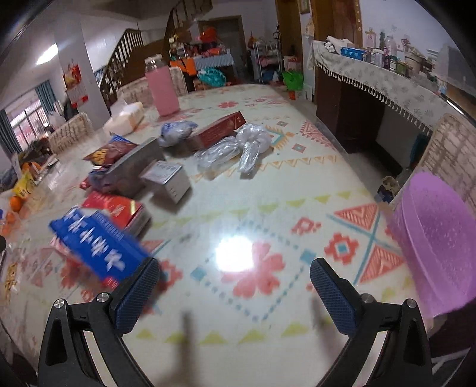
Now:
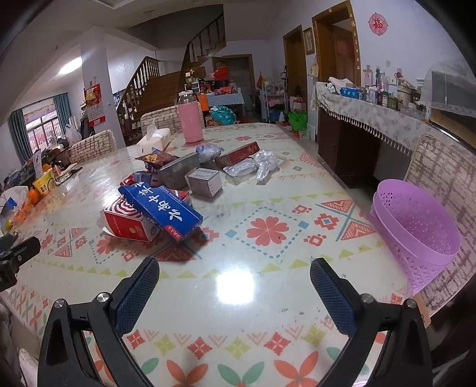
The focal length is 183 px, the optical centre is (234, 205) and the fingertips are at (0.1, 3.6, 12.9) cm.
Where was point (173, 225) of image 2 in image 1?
[113, 276]
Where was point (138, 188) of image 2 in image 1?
[69, 221]
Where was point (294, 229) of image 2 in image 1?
[294, 266]
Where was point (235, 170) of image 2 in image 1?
[209, 157]
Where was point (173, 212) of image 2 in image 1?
[112, 255]
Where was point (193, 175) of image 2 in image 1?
[148, 175]
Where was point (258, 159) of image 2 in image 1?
[242, 137]
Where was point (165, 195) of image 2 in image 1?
[101, 228]
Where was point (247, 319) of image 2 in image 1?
out of view
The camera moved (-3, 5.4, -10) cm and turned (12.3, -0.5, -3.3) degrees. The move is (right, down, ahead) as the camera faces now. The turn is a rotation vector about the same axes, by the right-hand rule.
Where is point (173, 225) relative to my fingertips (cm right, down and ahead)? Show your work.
Match in image 1: (113, 276)
Lens distortion: too large to triangulate
Depth by eye ~ 20.4 cm
Right of the camera ~ -7.2 cm
Down from the camera ~ 2.3 cm
From the fingertips = (right, down, depth) - fingertips = (-7.2, 2.3, 20.4) - (0.1, 3.6, 12.9) = (-7.3, -1.3, 7.5) cm
Is that point where the fingertips would close? no
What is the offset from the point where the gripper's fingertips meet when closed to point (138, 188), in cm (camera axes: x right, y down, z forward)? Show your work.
Match in image 1: (69, 221)
Lens distortion: too large to triangulate
Depth by eye ~ 21.6 cm
Right of the camera ~ -12.6 cm
Down from the camera ~ -2.2 cm
From the fingertips = (right, down, depth) - fingertips = (-12.6, -2.2, 21.6) - (0.1, 3.6, 12.9) = (-12.7, -5.8, 8.7) cm
Is that point where the fingertips would close? no
